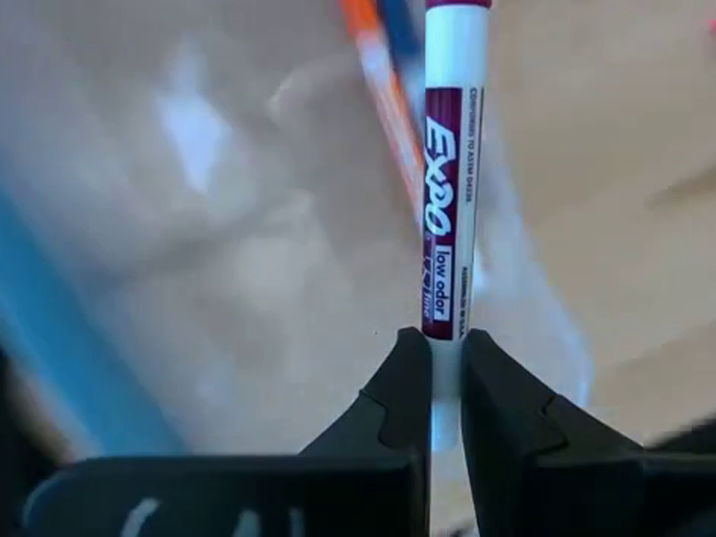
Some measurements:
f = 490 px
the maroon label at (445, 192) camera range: 8.8 cm
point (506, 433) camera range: 6.4 cm
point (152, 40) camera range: 18.1 cm
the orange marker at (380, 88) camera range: 17.5 cm
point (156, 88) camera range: 18.6 cm
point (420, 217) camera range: 19.8 cm
